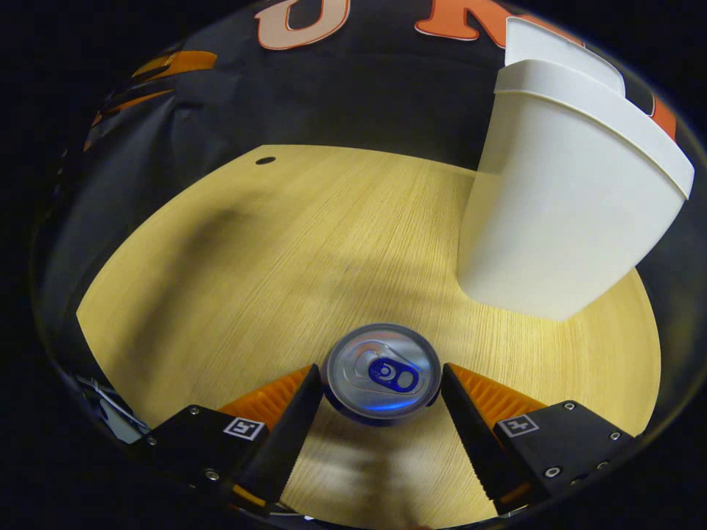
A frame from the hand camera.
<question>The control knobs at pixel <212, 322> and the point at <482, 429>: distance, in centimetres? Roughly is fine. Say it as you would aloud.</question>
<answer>Not found.</answer>
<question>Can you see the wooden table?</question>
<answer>Yep.</answer>
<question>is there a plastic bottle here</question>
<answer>Nope.</answer>
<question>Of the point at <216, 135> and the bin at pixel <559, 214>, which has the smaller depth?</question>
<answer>The bin at pixel <559, 214>.</answer>
